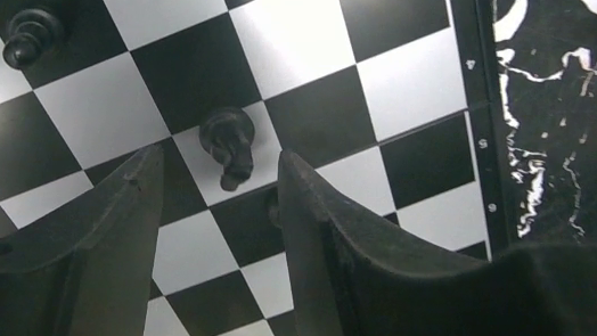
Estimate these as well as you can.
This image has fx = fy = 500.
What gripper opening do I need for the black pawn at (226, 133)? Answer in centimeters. 1.4 cm
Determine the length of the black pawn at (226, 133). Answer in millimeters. 23 mm
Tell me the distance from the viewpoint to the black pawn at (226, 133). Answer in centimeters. 15.3 cm
